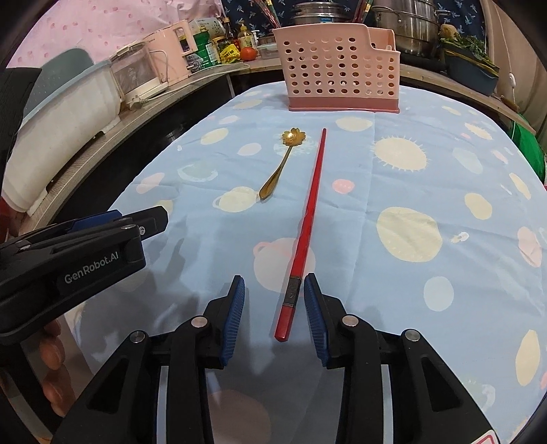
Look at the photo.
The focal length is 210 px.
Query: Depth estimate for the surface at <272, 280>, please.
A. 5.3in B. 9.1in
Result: A.
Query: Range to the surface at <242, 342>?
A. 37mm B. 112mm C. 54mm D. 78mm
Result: B.
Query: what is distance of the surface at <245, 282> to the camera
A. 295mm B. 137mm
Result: B.
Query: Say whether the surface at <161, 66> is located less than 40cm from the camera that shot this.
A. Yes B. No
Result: B.
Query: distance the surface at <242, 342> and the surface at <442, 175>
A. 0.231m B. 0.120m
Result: A.
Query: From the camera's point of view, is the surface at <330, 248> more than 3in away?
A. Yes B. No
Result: A.
